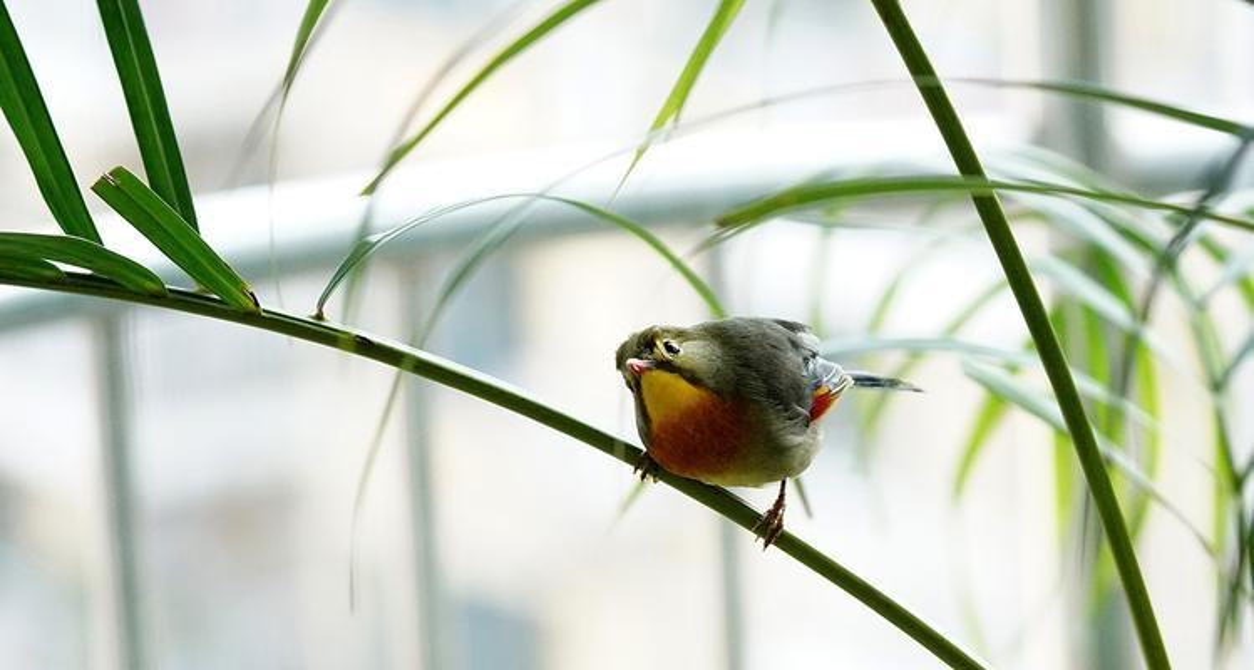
1. Not the length, the width: how wide is the narrow leaf blade located at <173, 237> in inches? Number only.
0.4
2. what depth is the bird at
Use inches. Number only.
35.1
3. Give me the longest visible dimension of the narrow leaf blade located at <173, 237>. Use inches. Number only.
2.3
